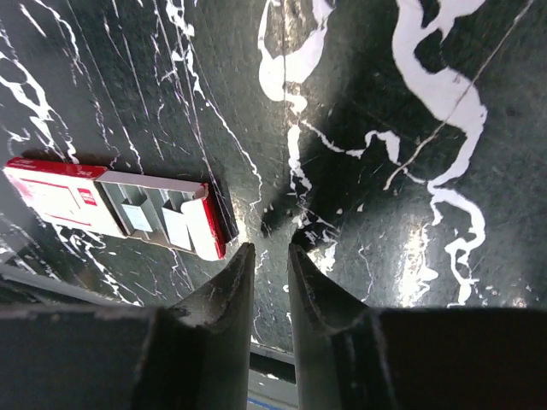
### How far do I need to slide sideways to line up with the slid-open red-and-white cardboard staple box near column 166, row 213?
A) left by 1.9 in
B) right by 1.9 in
A)

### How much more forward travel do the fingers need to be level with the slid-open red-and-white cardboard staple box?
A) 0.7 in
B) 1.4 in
A)

